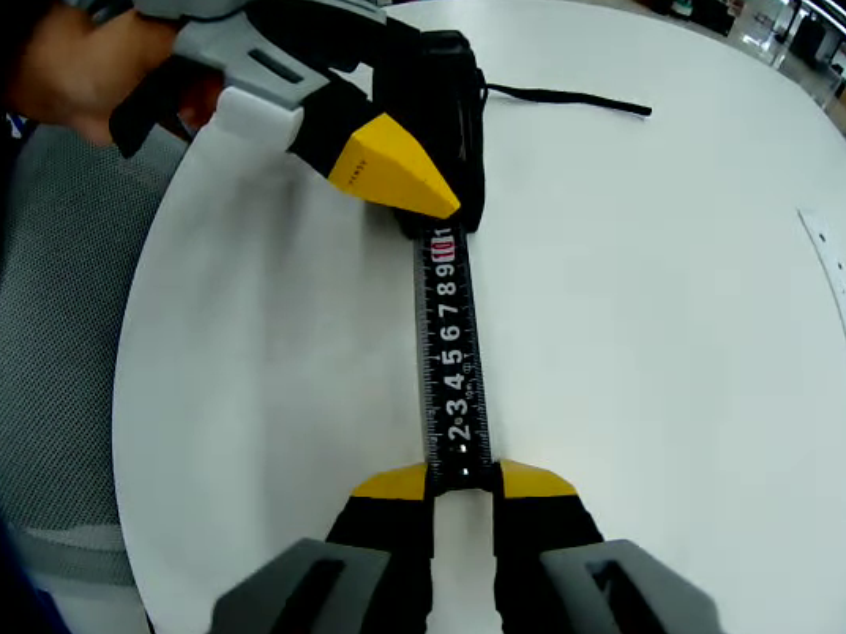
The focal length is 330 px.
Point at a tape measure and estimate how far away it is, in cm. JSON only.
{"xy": [460, 461], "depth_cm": 10.9}
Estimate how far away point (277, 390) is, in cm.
13.6
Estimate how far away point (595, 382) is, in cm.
13.3
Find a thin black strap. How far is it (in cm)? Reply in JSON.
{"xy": [527, 93], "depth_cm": 20.5}
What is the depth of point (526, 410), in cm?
13.0
